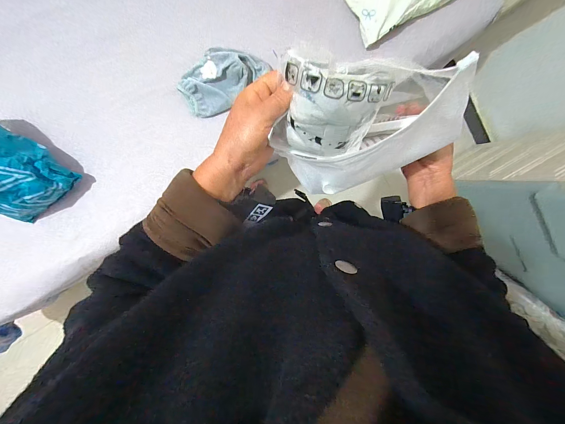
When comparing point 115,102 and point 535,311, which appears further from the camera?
point 535,311

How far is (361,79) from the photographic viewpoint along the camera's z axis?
213 mm

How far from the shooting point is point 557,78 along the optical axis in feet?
2.838

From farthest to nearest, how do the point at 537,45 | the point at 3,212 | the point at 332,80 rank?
the point at 537,45
the point at 3,212
the point at 332,80

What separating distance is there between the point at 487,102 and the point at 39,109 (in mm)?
1671

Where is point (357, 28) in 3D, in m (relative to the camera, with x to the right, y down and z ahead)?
(0.201, -0.488, 0.662)

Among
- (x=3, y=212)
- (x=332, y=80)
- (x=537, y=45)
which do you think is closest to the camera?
(x=332, y=80)

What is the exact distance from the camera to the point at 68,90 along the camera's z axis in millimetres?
636

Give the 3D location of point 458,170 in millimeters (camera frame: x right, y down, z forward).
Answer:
(788, -186, 1113)

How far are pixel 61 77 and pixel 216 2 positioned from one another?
439 millimetres

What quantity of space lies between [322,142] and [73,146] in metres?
0.744

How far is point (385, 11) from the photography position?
1.973 feet

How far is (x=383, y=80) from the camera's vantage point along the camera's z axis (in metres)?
0.218

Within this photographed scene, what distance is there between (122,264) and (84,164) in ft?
1.958

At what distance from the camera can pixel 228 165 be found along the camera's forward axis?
257 millimetres

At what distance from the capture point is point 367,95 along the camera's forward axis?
0.216m

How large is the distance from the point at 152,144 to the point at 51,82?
0.257 metres

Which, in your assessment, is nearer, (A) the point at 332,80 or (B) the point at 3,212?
(A) the point at 332,80

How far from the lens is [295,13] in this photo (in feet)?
2.264

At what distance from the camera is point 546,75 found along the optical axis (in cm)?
90.3

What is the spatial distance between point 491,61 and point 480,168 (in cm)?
51.6

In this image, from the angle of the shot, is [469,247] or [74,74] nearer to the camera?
[469,247]

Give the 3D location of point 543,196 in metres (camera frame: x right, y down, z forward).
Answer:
(0.726, -0.044, 0.692)
